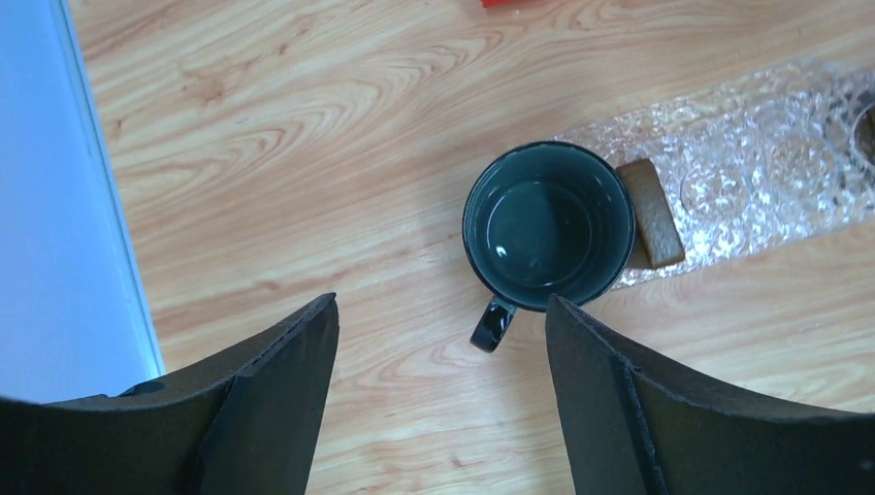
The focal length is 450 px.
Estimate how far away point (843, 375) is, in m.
0.293
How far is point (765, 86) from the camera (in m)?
0.302
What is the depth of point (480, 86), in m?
0.333
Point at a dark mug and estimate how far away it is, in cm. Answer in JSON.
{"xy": [548, 222], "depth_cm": 31.5}
